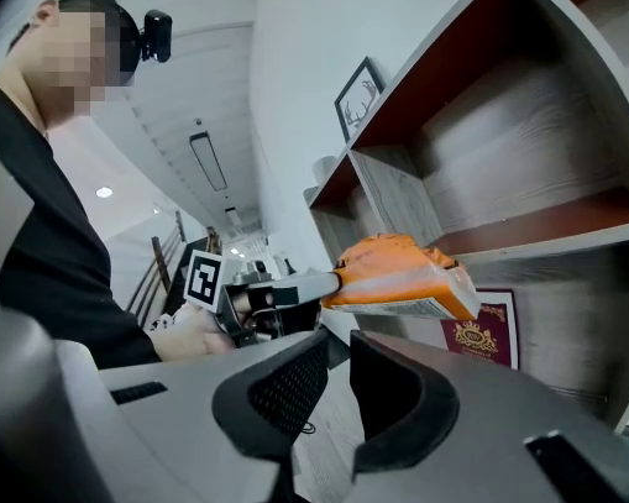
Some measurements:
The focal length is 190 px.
- distance camera to the surface at column 235, row 207: 411.4 centimetres
- the pack near column 397, row 278 depth (from camera): 14.6 centimetres
- depth of the surface at column 288, row 258: 157.2 centimetres
- red booklet in frame: 1
